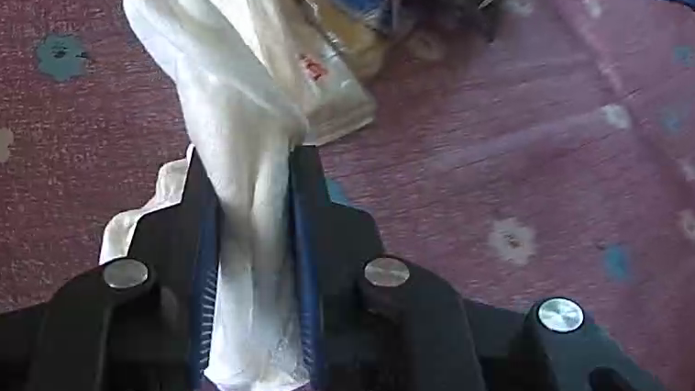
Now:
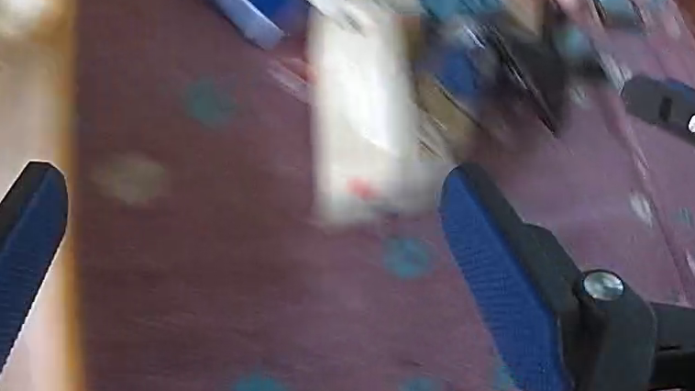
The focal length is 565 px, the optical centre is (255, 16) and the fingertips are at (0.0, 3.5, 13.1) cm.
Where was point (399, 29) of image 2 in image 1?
out of view
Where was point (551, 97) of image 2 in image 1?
[482, 5]
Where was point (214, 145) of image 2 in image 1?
[65, 100]
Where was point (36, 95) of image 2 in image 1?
out of view
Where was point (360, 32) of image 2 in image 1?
out of view
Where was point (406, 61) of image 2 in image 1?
out of view
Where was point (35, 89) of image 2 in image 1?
out of view
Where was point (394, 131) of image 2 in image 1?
[256, 50]
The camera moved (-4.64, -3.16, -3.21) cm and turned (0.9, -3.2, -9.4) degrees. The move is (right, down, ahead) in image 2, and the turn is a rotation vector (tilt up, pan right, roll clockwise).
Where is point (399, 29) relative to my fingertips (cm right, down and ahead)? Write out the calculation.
Match in image 1: out of view, so can't triangulate
Depth by eye: about 24.5 cm
Right of the camera: about 6.4 cm
Down from the camera: about 0.6 cm
Offset = (right, down, depth) - fingertips = (6.4, 0.6, 24.5) - (0.0, 3.5, 13.1) = (6.4, -2.9, 11.4) cm
Would the fingertips close on that exact spot? no
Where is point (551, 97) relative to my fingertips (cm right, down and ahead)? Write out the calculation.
Match in image 1: (482, 5)
Lens distortion: too large to triangulate
Depth by eye: about 28.8 cm
Right of the camera: about 16.8 cm
Down from the camera: about 4.6 cm
Offset = (right, down, depth) - fingertips = (16.8, 4.6, 28.8) - (0.0, 3.5, 13.1) = (16.8, 1.1, 15.7) cm
Would the fingertips close on that exact spot? no
